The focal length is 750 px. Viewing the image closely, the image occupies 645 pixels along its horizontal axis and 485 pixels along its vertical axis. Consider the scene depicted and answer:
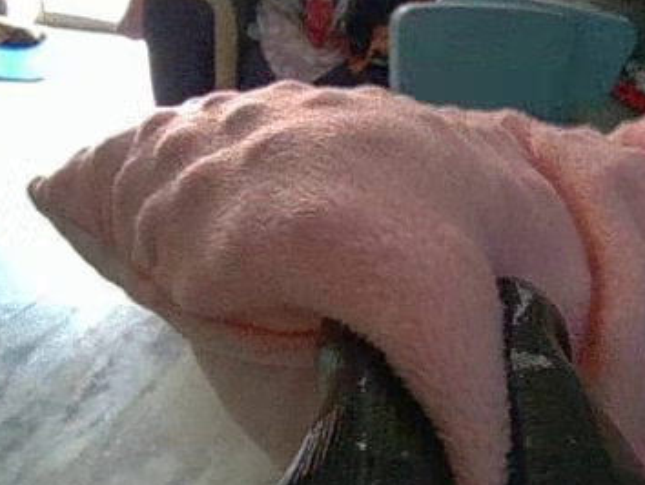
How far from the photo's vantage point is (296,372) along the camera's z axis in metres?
0.100

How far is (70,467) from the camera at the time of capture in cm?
108.1

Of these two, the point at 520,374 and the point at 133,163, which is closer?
the point at 520,374

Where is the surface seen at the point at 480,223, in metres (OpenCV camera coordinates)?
(0.020, -0.002, 0.091)

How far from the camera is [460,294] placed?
0.233 feet

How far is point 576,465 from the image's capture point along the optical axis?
2.32 inches

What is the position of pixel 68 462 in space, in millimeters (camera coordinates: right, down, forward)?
(-363, 317, 1090)

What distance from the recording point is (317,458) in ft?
0.207

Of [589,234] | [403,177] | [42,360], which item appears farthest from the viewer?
[42,360]

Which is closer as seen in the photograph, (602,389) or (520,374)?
(520,374)

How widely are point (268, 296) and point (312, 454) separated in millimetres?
25

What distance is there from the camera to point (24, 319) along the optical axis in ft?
4.424

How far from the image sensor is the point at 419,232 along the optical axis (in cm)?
7.6

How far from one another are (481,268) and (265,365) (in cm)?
3.9

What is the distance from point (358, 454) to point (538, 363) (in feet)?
0.067

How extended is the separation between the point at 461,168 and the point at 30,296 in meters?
1.424

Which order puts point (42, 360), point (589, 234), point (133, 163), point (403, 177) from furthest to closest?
point (42, 360)
point (133, 163)
point (589, 234)
point (403, 177)

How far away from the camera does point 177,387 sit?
1236 mm

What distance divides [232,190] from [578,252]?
53 mm

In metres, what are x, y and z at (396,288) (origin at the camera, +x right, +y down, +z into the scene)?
(0.007, 0.004, 0.071)

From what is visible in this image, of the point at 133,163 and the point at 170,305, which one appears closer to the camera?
the point at 170,305

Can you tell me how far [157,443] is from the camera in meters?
1.132
